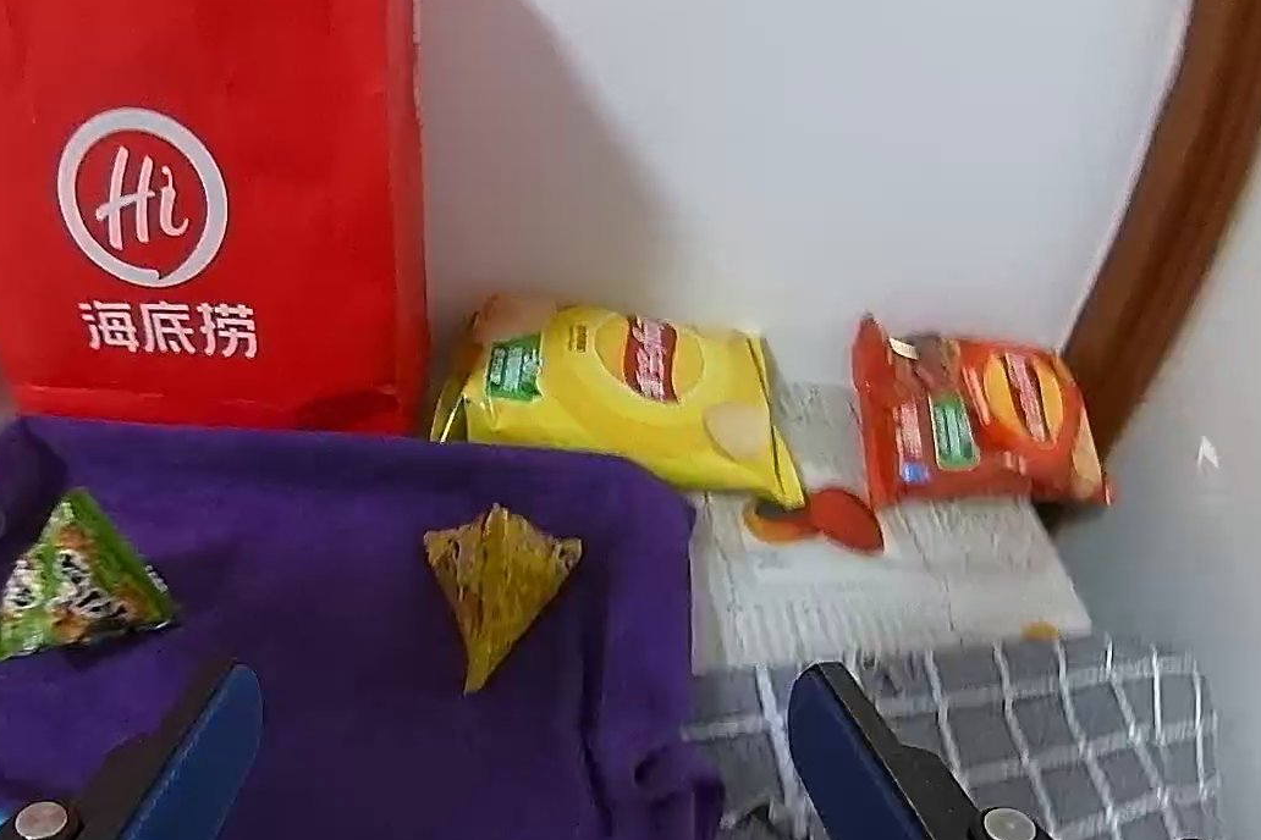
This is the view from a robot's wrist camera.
Input: Between the yellow triangular snack packet located at <500, 569> and the green packet located at <80, 585>, which has the larger pixel column number, counting from the image's left edge: the yellow triangular snack packet located at <500, 569> or the green packet located at <80, 585>?
Output: The yellow triangular snack packet
Input: Moving sideways at a steady speed, the green packet located at <80, 585> would exit the picture quickest by heading which way, right or left?
Output: Left
